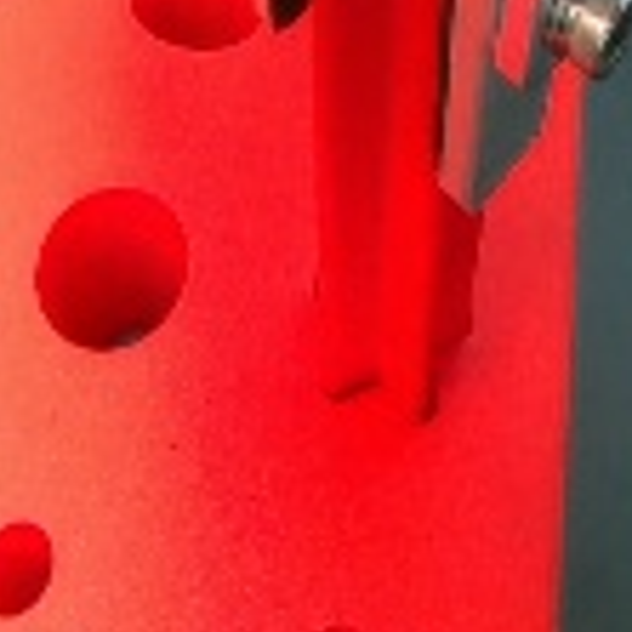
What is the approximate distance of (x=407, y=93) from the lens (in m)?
0.13

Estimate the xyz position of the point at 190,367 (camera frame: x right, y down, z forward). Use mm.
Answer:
(-28, 8, 200)

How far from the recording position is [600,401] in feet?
0.84

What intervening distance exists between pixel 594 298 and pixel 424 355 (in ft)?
0.38

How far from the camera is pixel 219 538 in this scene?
184 millimetres

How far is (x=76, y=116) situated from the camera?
0.23m

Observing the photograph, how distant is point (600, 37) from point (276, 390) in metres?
0.11

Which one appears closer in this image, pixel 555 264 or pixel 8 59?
pixel 555 264

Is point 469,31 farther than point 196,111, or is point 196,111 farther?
point 196,111

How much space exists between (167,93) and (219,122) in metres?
0.02

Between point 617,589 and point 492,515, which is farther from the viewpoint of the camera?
point 617,589

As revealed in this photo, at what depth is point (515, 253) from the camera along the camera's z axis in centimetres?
21.5

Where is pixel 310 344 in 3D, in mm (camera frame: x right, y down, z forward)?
(-1, 5, 203)

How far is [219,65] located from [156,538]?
10.1 centimetres

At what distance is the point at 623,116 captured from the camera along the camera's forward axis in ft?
0.98

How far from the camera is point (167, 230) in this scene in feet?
0.74

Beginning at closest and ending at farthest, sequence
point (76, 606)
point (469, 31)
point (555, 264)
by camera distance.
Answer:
point (469, 31) → point (76, 606) → point (555, 264)

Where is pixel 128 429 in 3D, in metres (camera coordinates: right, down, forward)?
(-0.040, 0.018, 0.193)

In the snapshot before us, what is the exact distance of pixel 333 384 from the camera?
0.19 metres

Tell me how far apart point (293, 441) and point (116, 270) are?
0.231 ft

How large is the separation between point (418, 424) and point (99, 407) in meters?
0.07

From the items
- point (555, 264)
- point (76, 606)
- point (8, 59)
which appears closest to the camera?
point (76, 606)

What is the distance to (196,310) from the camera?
20.6cm
